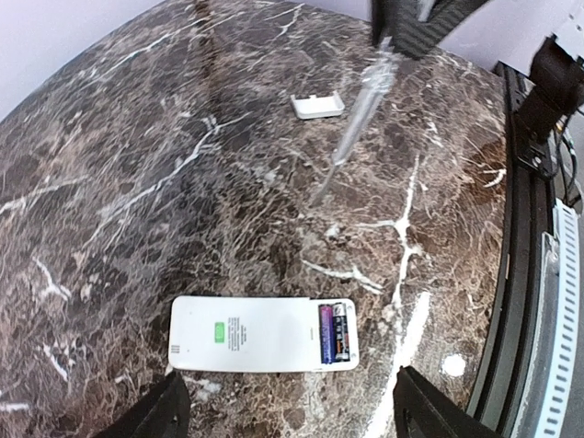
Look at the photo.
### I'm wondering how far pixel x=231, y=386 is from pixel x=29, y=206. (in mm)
Best guess: 290 mm.

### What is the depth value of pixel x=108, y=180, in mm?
The camera is 289 mm from pixel x=108, y=180.

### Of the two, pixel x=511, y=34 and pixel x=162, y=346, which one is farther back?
Pixel x=511, y=34 is deeper.

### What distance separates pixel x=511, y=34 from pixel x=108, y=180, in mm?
Roughly 726 mm in a straight line.

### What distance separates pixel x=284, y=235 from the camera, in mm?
I'd estimate 270 mm.

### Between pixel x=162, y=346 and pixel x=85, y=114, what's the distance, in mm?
approx 321 mm

